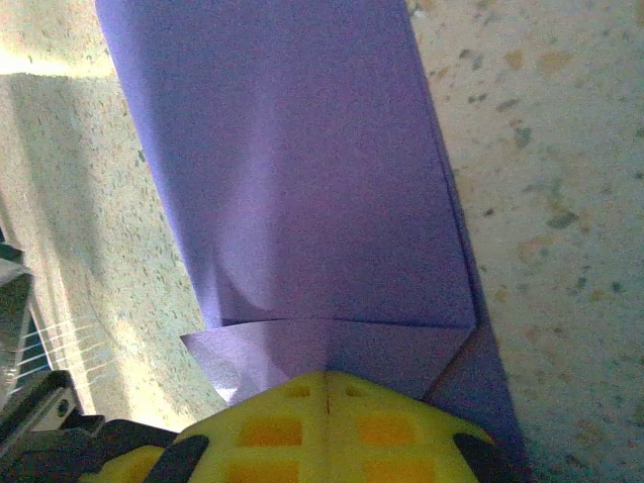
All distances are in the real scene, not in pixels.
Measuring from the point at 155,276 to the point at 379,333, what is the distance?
113 millimetres

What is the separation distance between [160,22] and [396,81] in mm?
75

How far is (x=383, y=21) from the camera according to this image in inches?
2.35

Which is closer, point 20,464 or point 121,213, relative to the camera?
point 20,464

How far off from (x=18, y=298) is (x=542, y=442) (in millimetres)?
105

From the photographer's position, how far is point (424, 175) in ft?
0.203

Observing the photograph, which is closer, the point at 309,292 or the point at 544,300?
the point at 544,300

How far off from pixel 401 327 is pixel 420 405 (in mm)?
15

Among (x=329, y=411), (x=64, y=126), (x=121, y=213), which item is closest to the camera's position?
(x=329, y=411)

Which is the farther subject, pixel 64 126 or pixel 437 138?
pixel 64 126

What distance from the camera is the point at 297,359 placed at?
10.0 centimetres

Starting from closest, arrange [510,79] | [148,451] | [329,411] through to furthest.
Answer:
[510,79], [329,411], [148,451]

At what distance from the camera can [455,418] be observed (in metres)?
0.067

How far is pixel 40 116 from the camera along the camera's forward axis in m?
0.220

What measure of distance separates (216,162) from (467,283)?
0.228 ft

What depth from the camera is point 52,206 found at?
262 mm

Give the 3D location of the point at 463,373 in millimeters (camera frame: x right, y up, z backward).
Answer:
(24, -22, -66)

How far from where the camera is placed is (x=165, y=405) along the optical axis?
198mm

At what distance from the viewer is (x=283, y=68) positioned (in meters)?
0.076

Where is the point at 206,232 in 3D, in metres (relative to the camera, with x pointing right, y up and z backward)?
(-0.034, 0.002, -0.116)

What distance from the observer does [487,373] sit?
63mm

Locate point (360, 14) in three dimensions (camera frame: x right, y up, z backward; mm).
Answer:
(6, 36, -62)

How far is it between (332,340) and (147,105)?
0.298ft
